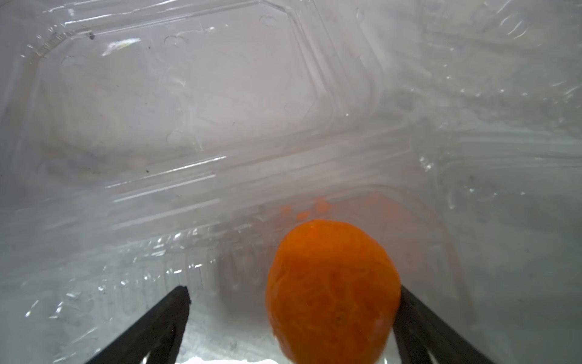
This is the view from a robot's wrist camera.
Given point (449, 271) and point (471, 22), the farther one from the lens is point (471, 22).
The depth of point (339, 189) is 13 centimetres.
Of point (301, 64) and point (176, 280), the one nearer the lens is point (176, 280).
Point (233, 272) sits 12 centimetres from the camera.
The actual distance between point (471, 22) and point (449, 271) is close to 16 centimetres.
